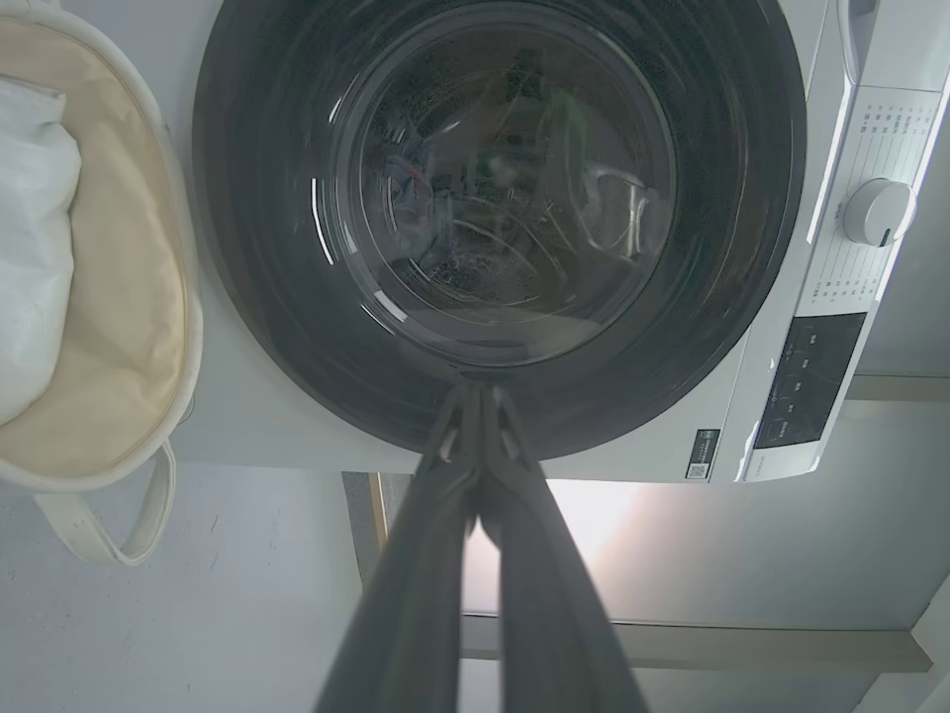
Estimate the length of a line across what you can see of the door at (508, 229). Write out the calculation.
True size ≈ 49.6 cm
Edges: (208, 229), (790, 229)
Size in pixels = 790 − 208 = 582 px
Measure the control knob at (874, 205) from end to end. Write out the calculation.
True size ≈ 5.9 cm
Edges: (864, 243), (882, 179)
Size in pixels = √((882 − 864)² + (243 − 179)²) = 66 px
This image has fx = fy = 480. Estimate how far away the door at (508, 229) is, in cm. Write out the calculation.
Distance from the camera = focal length × true size ÷ size in pixels = 480 × 49.6 ÷ 582 = 40.9 cm
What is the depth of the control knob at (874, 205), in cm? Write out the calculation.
Distance from the camera = focal length × true size ÷ size in pixels = 480 × 5.9 ÷ 66 = 42.9 cm
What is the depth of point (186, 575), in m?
0.771
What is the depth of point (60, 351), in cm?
40.2
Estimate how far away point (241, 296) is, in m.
0.445
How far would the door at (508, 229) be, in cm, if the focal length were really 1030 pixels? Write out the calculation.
Distance from the camera = focal length × true size ÷ size in pixels = 1030 × 49.6 ÷ 582 = 87.8 cm
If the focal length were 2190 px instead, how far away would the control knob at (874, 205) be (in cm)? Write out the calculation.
Distance from the camera = focal length × true size ÷ size in pixels = 2190 × 5.9 ÷ 66 = 195.8 cm
